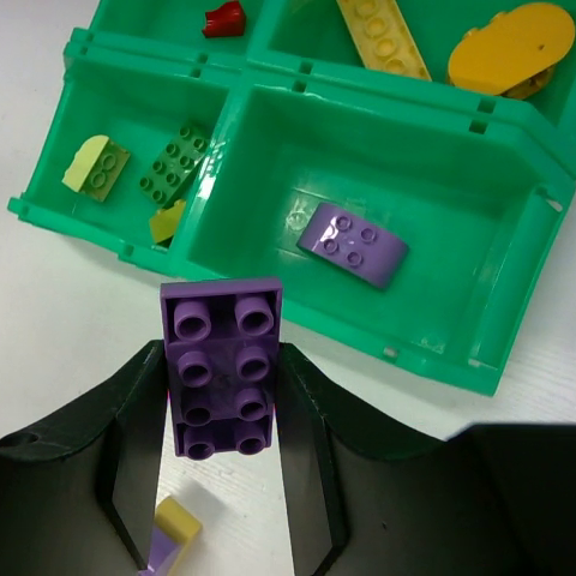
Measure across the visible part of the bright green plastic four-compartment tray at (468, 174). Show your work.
True size ≈ 33.7 cm
Edges: (91, 24), (567, 208)
Size in pixels = sqrt((567 - 91)^2 + (208 - 24)^2) = 510 px
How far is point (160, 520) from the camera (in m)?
0.31
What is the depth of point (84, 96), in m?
0.36
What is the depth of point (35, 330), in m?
0.40
